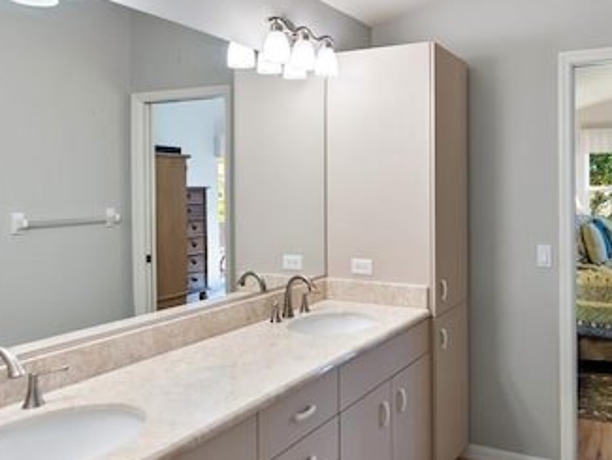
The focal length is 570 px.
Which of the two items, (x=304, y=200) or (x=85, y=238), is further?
(x=304, y=200)

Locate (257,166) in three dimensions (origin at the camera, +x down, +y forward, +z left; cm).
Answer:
(-27, 245, 19)

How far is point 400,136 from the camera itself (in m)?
2.42

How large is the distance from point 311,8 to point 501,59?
93 centimetres

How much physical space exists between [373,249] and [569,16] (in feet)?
4.66

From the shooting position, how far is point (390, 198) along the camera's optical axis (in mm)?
2468

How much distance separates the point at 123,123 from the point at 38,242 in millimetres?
431

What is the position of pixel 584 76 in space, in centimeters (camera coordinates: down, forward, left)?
(-144, 488, -260)

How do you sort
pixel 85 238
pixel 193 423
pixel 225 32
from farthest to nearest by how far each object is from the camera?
pixel 225 32, pixel 85 238, pixel 193 423

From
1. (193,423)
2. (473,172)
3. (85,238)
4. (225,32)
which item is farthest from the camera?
(473,172)

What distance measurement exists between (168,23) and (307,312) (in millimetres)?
1212

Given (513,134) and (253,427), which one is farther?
(513,134)

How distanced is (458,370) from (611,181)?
16.2 feet

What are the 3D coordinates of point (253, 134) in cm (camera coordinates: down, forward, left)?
(-40, 243, 20)

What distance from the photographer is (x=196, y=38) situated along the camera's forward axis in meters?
2.13

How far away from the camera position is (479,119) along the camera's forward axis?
269 centimetres

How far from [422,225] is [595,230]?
2507mm

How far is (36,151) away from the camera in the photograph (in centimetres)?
170

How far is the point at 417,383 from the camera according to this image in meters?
2.29

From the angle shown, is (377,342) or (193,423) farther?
(377,342)

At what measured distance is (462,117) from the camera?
2616mm

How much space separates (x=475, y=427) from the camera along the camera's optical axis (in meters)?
2.80

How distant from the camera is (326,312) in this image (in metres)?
2.44
